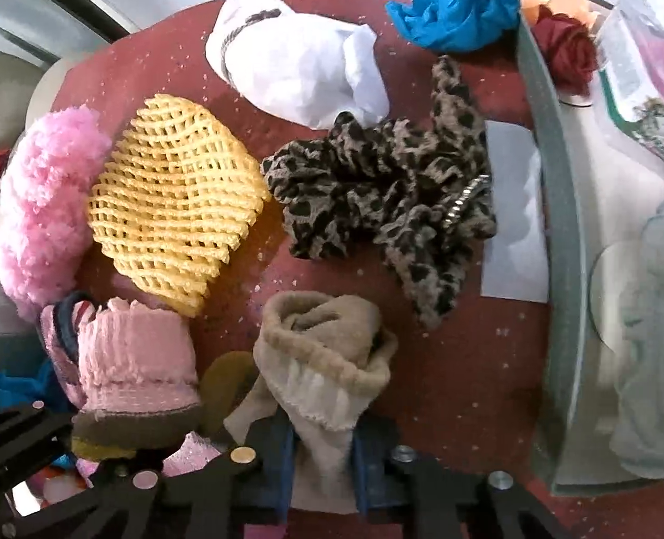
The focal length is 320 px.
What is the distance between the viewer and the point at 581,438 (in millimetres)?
92

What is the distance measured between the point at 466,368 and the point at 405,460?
0.182ft

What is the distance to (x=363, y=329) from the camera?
0.104 m

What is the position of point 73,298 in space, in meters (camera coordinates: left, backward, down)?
(0.150, -0.144, 0.011)

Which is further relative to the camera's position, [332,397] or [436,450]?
[436,450]

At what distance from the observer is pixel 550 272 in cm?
11.2

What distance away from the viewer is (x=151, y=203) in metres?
0.148

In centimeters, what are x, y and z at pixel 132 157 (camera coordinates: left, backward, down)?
(10.9, -14.8, -6.7)

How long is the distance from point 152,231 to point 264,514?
13.7cm

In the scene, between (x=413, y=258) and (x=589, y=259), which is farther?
(x=589, y=259)

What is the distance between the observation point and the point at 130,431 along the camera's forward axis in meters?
0.095

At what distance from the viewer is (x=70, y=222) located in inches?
5.91

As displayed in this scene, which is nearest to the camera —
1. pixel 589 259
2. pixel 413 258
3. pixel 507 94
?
pixel 413 258

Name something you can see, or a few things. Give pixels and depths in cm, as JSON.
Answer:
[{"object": "beige sock", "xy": [323, 368], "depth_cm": 9.0}]

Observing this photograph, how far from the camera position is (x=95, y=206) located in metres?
0.151

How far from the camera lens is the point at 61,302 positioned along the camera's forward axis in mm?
137

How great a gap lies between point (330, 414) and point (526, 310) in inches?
3.44

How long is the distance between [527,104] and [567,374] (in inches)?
4.97
